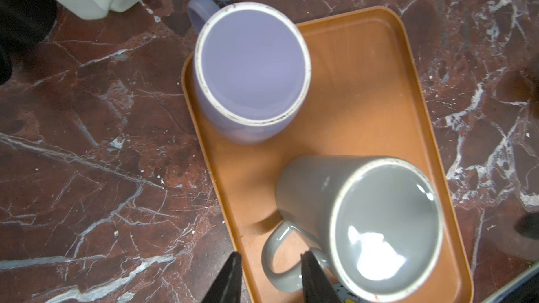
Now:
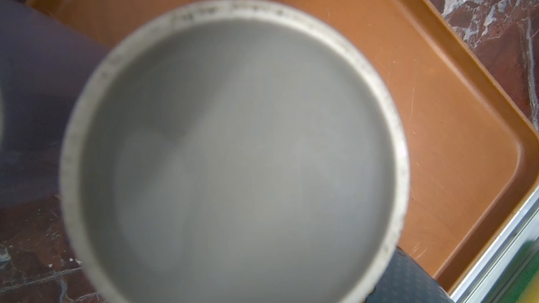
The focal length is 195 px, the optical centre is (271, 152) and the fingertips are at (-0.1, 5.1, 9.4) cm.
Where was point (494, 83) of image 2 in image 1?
[459, 234]
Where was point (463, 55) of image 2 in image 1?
[449, 207]
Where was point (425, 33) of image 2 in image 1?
[435, 185]
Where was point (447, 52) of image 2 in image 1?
[441, 200]
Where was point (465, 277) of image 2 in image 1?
out of view
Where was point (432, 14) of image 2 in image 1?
[441, 174]
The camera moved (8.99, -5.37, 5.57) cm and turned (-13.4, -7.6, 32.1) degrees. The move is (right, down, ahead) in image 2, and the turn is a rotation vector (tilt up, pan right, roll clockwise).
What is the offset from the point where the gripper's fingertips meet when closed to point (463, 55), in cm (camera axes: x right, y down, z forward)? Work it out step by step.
Match in image 1: (449, 207)
Lens distortion: small, but non-square pixels can throw off triangulation
Depth by eye: about 15.7 cm
Right of the camera: about 15.5 cm
Down from the camera: about -7.3 cm
Offset = (right, down, depth) - fingertips = (15.5, -7.3, 15.7) - (-0.1, 5.1, 9.4) = (15.6, -12.4, 6.3) cm
Between the fingers? no
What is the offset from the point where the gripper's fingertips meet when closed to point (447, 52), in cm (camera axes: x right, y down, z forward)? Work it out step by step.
Match in image 1: (441, 200)
Lens distortion: small
Corrected for the turn = (441, 200) rotated by (13.4, 7.6, -32.1) degrees = (484, 37)
Parallax in x = 484 - 447 = 37 px
Pixels from centre = 484 - 271 = 213 px
Depth = (focal length * move right - pixels from centre * move ahead) / parallax = (195 * 8.99 - 213 * 5.57) / 37 = (1753.05 - 1186.41) / 37 = 566.64 / 37 = 15.3 cm
Right of the camera: about 13.9 cm
Down from the camera: about -7.4 cm
Offset = (right, down, depth) - fingertips = (13.9, -7.4, 15.3) - (-0.1, 5.1, 9.4) = (14.0, -12.5, 5.9) cm
Between the fingers? no
